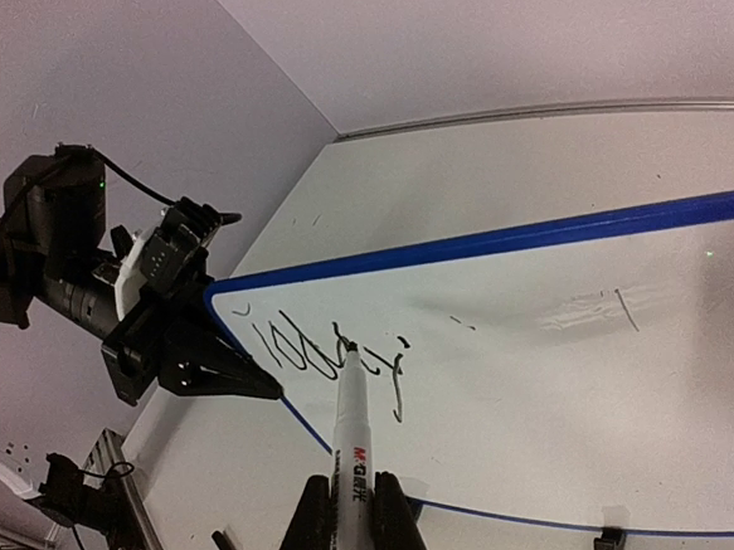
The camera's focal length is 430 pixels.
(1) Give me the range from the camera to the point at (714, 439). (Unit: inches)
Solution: 5.1
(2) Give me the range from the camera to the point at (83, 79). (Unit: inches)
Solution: 22.0
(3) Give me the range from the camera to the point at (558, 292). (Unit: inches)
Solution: 4.9
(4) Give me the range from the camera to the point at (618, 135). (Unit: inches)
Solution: 16.0
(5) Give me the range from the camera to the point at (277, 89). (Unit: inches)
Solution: 31.4
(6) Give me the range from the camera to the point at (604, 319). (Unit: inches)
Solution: 4.8
